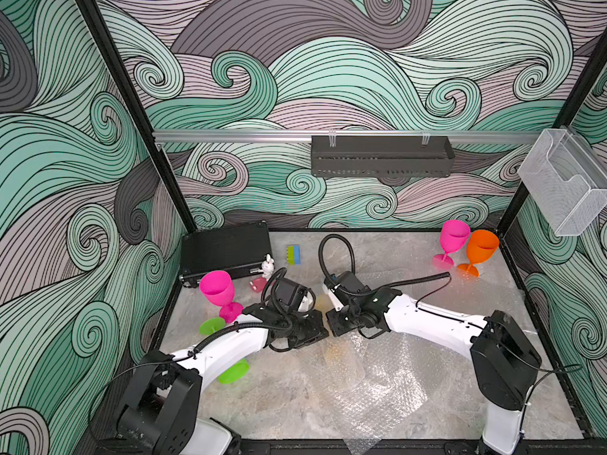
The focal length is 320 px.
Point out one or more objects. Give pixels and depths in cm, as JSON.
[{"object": "bubble wrapped orange glass", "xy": [482, 244], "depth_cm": 99.4}, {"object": "black ribbed case", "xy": [241, 248], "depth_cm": 119.7}]
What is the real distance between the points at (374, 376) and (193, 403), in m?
0.536
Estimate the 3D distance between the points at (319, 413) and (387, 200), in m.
0.746
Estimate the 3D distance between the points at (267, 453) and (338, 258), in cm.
62.0
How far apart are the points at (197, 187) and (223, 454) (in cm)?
86.3
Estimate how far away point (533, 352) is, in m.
0.508
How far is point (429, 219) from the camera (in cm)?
124.2
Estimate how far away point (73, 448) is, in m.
0.701
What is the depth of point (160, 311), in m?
1.053
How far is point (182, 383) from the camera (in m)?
0.430
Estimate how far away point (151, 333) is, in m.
1.005
